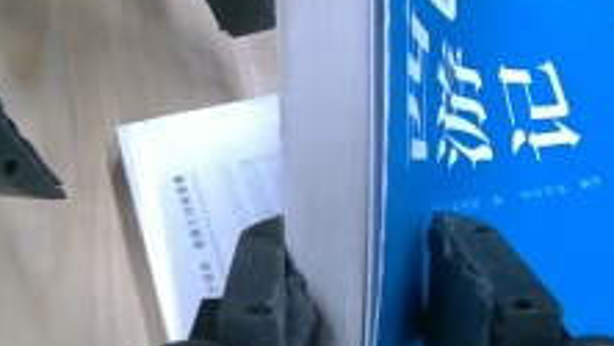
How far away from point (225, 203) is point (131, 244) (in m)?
0.029

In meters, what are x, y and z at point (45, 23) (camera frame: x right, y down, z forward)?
(-0.085, -0.048, 0.201)

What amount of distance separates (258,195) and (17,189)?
0.232 ft

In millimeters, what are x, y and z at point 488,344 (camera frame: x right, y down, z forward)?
(23, 22, 75)

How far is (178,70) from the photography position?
200 millimetres

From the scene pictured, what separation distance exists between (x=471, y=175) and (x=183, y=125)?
91 mm

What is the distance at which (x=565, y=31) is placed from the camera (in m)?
0.228

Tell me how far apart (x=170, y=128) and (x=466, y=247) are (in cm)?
11.7

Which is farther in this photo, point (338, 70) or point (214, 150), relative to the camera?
point (214, 150)

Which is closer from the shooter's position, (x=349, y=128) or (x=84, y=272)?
(x=349, y=128)

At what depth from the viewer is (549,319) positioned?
71mm

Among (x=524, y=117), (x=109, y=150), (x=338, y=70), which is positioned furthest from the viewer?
(x=524, y=117)

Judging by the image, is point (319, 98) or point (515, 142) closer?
point (319, 98)

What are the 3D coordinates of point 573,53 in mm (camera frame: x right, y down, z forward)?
(98, -43, 223)

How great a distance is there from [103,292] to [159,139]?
0.049 m

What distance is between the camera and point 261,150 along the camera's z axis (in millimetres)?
184

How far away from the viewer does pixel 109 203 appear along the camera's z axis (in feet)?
0.561

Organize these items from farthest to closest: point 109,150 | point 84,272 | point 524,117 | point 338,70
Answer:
point 524,117 → point 109,150 → point 84,272 → point 338,70

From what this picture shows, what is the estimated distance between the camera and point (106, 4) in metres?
0.210

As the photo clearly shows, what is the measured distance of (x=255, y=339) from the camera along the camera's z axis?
0.244ft

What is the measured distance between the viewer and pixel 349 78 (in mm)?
83

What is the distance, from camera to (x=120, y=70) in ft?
0.644

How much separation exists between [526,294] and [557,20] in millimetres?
184
